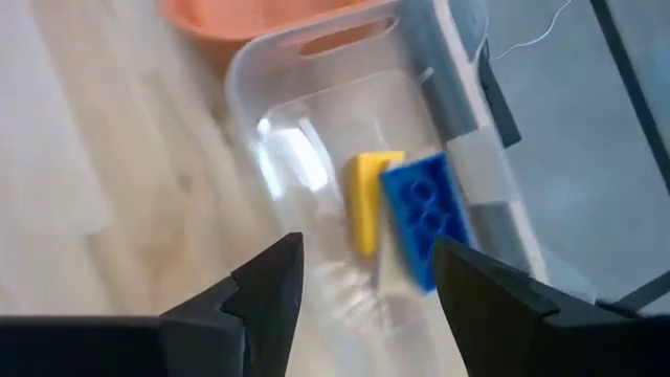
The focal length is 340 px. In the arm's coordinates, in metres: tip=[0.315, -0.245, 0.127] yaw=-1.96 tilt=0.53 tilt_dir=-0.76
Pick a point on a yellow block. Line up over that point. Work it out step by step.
Yellow block: at (369, 199)
Going straight down, the gripper lands at: (315, 240)
Gap right in the picture: about 0.027 m
Gap up in the picture: about 0.025 m
Picture right, in the arm's axes = (cos(yaw), sin(yaw)) = (cos(-1.96), sin(-1.96)) = (-0.379, -0.925)
Picture up, in the arm's axes = (-sin(yaw), cos(yaw)) = (0.925, -0.379)
Move = gap right * picture right + gap up * picture up = 0.027 * (-0.379, -0.925) + 0.025 * (0.925, -0.379) = (0.013, -0.034) m
New position = tip + move = (0.315, -0.245) + (0.013, -0.034) = (0.328, -0.279) m
Distance to move = sqrt(0.013^2 + (-0.034)^2) = 0.036 m
Lined up before moving (within 0.02 m)? 0.036 >= 0.02, so no
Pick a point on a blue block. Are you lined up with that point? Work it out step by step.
Blue block: at (425, 214)
Going straight down, the gripper lands at: (315, 240)
Gap right in the picture: about 0.054 m
Gap up in the picture: about 0.016 m
Picture right, in the arm's axes = (cos(yaw), sin(yaw)) = (cos(-1.96), sin(-1.96)) = (-0.379, -0.925)
Picture up, in the arm's axes = (-sin(yaw), cos(yaw)) = (0.925, -0.379)
Move = gap right * picture right + gap up * picture up = 0.054 * (-0.379, -0.925) + 0.016 * (0.925, -0.379) = (-0.006, -0.056) m
New position = tip + move = (0.315, -0.245) + (-0.006, -0.056) = (0.309, -0.301) m
Distance to move = sqrt((-0.006)^2 + (-0.056)^2) = 0.056 m
Lined up (within 0.02 m)? 0.056 >= 0.02, so no
